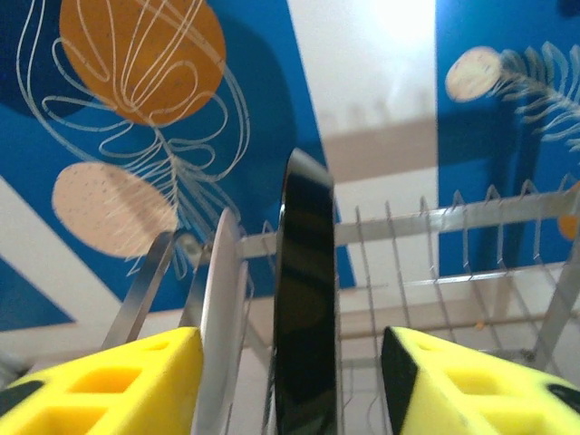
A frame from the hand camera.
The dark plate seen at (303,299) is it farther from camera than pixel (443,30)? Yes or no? No
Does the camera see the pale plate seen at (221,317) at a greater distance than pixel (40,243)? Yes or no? No
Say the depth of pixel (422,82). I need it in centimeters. Around 35.1 centimeters
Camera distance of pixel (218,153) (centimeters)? Around 41.9 centimeters
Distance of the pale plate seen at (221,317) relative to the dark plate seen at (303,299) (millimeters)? Around 70 millimeters
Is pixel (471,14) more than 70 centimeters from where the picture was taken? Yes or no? No
